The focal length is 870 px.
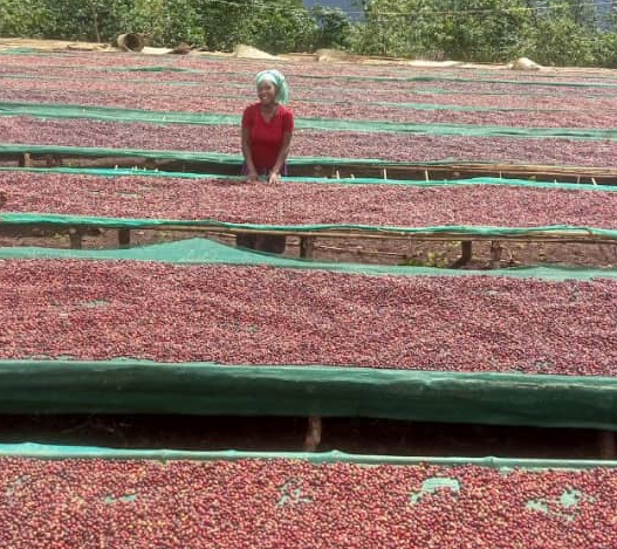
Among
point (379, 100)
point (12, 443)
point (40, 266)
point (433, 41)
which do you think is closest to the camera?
point (12, 443)

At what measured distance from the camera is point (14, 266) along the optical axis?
464 cm

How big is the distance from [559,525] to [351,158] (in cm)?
531

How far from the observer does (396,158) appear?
7.75 meters

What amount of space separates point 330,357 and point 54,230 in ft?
9.13

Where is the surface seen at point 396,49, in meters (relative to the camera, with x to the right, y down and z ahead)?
(2.02, -5.18, 19.74)

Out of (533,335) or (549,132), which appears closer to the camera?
(533,335)

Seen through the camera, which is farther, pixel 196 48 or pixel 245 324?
pixel 196 48

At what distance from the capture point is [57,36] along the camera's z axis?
20.1 meters

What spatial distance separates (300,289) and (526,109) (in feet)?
24.1

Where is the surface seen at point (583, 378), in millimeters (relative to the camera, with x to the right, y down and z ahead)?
(1130, 427, 3561)

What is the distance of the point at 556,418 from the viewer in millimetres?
3559

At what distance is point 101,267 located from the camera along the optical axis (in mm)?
4654

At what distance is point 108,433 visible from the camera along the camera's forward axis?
3.79 metres

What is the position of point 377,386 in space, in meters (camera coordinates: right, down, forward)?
(0.28, 0.45, 3.54)

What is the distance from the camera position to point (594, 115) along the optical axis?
34.5 feet

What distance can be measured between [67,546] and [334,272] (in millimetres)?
2388

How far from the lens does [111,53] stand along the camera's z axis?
16.3m

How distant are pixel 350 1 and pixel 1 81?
20.9 meters

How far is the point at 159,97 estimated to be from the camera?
1075cm

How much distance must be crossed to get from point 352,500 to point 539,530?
59 centimetres

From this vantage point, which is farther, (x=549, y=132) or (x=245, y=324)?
(x=549, y=132)

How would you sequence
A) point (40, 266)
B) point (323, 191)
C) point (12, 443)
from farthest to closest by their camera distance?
1. point (323, 191)
2. point (40, 266)
3. point (12, 443)
